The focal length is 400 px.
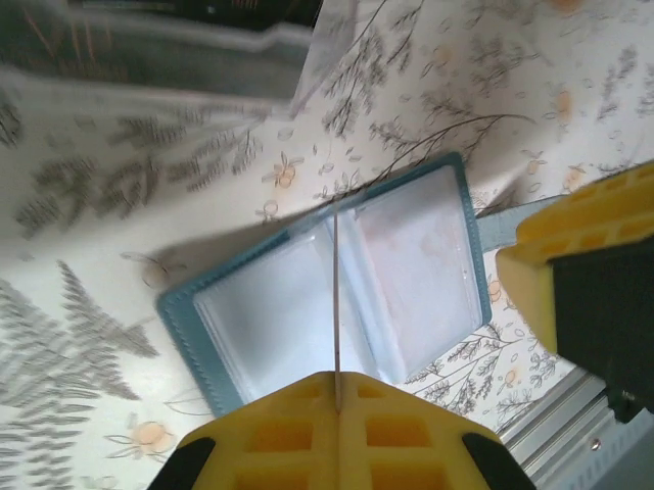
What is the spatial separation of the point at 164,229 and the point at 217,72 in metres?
0.062

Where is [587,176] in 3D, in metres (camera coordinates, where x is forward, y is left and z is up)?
(0.254, -0.165, 0.045)

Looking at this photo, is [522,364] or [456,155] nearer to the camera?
[456,155]

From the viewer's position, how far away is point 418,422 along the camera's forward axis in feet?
0.225

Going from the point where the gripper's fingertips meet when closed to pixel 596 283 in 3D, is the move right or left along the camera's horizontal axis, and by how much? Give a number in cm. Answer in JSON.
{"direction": "right", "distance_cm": 7.4}

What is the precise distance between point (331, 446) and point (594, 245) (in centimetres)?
10.5

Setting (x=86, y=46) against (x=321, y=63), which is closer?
(x=86, y=46)

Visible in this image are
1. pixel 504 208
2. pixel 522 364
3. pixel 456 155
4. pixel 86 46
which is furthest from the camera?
pixel 522 364

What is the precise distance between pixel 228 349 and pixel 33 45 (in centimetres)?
12.7

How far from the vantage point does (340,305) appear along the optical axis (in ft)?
0.594

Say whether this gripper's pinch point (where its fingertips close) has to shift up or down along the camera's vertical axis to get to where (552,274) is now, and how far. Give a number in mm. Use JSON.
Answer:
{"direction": "up", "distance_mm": 26}

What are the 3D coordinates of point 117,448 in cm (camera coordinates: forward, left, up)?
(15.8, 8.6, -8.2)

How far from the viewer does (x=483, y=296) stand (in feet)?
0.746

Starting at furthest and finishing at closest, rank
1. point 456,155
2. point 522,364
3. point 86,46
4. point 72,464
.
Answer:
point 522,364, point 456,155, point 72,464, point 86,46

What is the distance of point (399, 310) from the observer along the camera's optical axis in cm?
19.3

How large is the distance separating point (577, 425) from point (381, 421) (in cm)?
32.4

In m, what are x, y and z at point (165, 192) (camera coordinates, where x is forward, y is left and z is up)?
(0.147, 0.061, 0.020)

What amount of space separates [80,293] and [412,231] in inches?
5.49

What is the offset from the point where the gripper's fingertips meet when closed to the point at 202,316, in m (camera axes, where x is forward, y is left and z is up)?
(0.068, 0.054, 0.005)

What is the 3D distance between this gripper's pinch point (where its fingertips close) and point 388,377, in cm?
11.7

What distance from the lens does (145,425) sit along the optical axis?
0.530 ft

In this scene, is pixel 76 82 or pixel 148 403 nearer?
pixel 76 82

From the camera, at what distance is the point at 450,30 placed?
0.614 ft

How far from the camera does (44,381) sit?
0.142m

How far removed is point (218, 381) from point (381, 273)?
8.6cm

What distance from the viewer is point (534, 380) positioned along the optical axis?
274 millimetres

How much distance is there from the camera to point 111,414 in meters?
0.155
